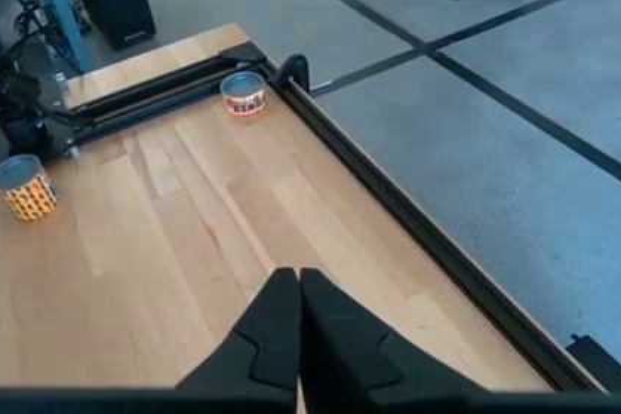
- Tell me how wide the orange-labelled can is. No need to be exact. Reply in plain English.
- The orange-labelled can measures 6 cm across.
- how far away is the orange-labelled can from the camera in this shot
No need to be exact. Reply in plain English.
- The orange-labelled can has a depth from the camera of 59 cm.
